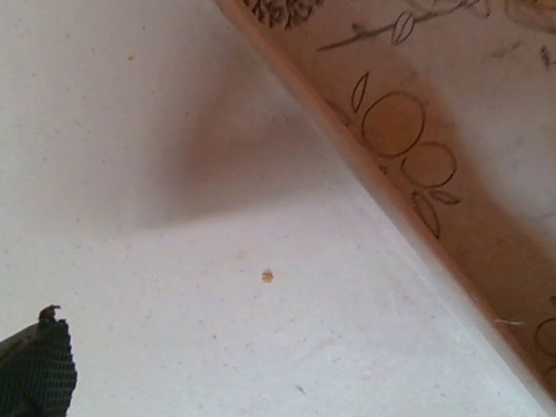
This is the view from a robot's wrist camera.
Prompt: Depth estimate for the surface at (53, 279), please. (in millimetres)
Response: 138mm

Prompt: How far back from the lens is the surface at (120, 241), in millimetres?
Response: 127mm

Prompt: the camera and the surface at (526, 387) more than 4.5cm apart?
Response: yes

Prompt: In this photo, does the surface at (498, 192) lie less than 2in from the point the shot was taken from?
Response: no

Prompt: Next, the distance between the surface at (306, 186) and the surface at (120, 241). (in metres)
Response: 0.049m

